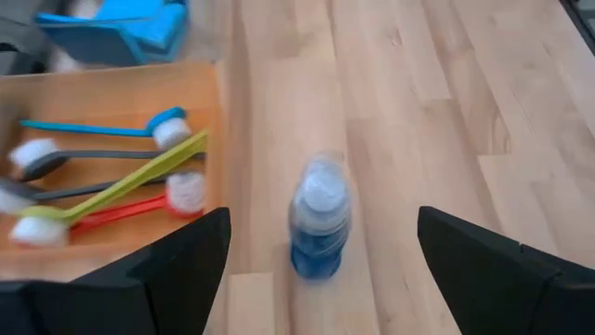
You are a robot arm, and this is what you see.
**Question:** what sideways direction should the blue brush at (165, 128) move in to be centred in the image horizontally? Answer in JSON.
**Answer:** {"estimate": "right"}

**Question:** right or left: where does the bottle at (321, 201) have to go to get to the blue brush at (165, 128)? Answer in JSON.
**Answer:** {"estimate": "left"}

**Question:** Is the bottle at (321, 201) positioned nearer to the camera than the blue brush at (165, 128), or farther away from it? Answer with closer or farther. Answer in JSON.
**Answer:** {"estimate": "closer"}

**Question:** The bottle at (321, 201) won't move. To reach it, does the blue brush at (165, 128) go up or down in the image? Answer in JSON.
**Answer:** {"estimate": "down"}

